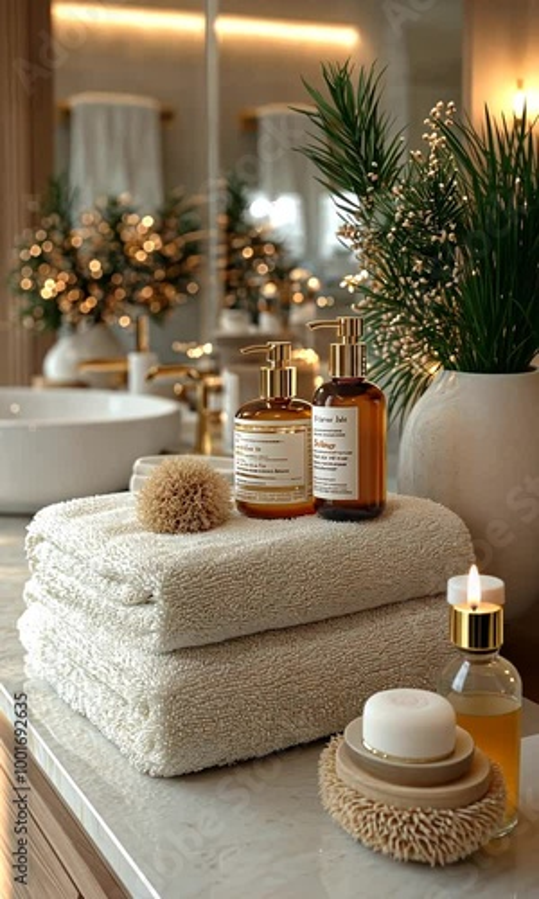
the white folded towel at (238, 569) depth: 1.31 m
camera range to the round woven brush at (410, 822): 1.16 m
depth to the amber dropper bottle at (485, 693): 1.23 m
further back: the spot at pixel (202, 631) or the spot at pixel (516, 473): the spot at pixel (516, 473)
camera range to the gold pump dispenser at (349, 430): 1.42 m
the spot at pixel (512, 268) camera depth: 1.48 m
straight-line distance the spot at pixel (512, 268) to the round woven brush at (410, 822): 0.53 m
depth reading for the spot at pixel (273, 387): 1.46 m
